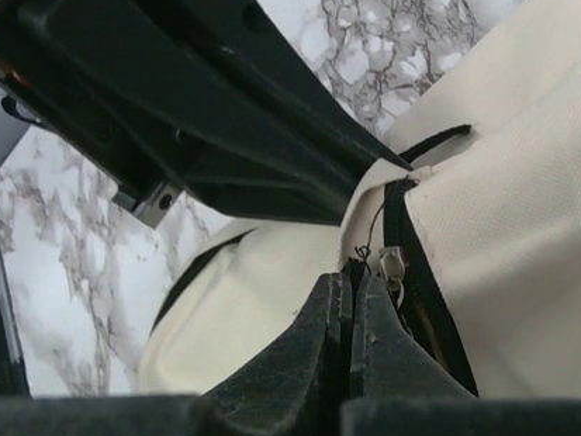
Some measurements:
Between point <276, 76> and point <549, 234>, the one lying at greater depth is point <276, 76>.
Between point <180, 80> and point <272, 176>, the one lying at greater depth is point <272, 176>.
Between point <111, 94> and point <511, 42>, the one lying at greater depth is point <511, 42>.
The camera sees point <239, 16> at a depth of 0.17m.
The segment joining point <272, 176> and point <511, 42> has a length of 0.11m.
